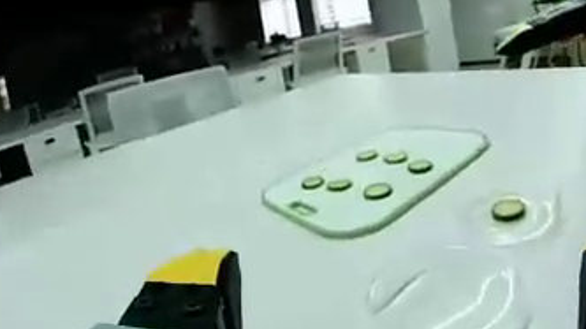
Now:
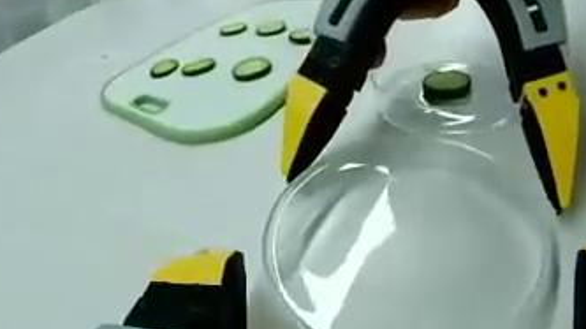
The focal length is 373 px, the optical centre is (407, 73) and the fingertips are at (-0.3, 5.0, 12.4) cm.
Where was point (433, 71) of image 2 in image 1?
[500, 200]
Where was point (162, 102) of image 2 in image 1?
[312, 208]
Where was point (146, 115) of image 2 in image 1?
[301, 216]
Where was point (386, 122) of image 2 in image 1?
[454, 235]
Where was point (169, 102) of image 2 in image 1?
[318, 209]
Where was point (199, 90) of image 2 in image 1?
[341, 203]
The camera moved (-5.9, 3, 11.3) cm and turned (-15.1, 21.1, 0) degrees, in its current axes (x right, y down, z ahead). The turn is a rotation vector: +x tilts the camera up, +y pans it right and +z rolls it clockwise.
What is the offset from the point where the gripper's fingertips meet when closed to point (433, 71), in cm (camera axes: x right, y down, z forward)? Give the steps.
Same point in image 1: (500, 200)
Lens distortion: too large to triangulate
Estimated depth: about 25.8 cm
Right of the camera = (x - centre x) * depth / focal length = (433 - 407) * 25.8 / 373 = 1.8 cm
Down from the camera = (y - centre y) * depth / focal length = (71 - 73) * 25.8 / 373 = -0.1 cm
Offset = (right, down, depth) - fingertips = (1.8, -0.1, 25.8) - (-0.3, 5.0, 12.4) = (2.1, -5.1, 13.4) cm
Between the fingers? no
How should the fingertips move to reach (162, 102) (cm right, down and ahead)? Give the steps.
Same point in image 1: (312, 208)
Lens distortion: too large to triangulate
Estimated depth: about 23.6 cm
Right of the camera: about -18.3 cm
Down from the camera: about 2.2 cm
Offset = (right, down, depth) - fingertips = (-18.3, 2.2, 23.6) - (-0.3, 5.0, 12.4) = (-18.0, -2.8, 11.2) cm
Between the fingers? no
